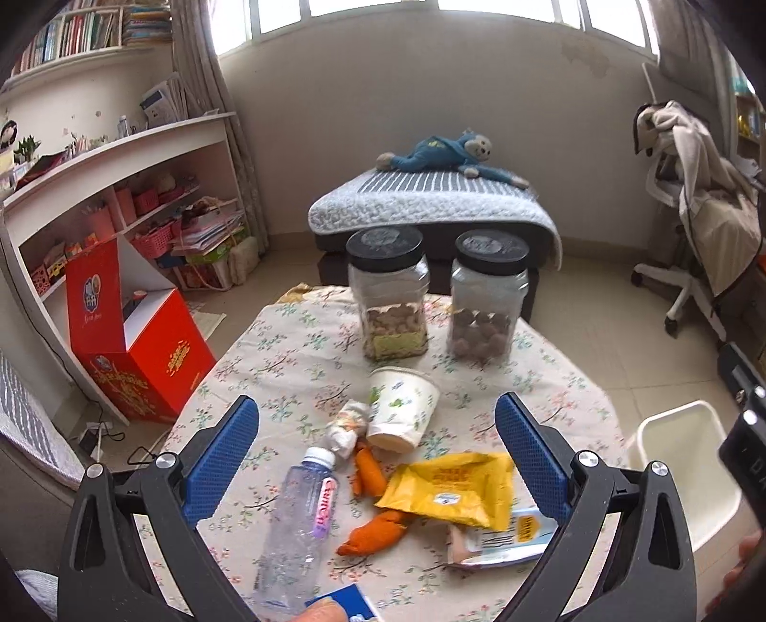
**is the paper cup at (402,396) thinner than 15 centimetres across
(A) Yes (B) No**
A

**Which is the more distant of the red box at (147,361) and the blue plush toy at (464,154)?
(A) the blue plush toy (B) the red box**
A

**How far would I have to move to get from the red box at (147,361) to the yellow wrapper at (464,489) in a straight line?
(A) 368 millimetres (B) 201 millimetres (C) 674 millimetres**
C

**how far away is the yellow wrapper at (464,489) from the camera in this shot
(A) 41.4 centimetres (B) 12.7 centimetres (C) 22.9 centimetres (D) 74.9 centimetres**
C

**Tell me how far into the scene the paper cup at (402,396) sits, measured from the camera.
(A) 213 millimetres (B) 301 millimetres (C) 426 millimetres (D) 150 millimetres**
B

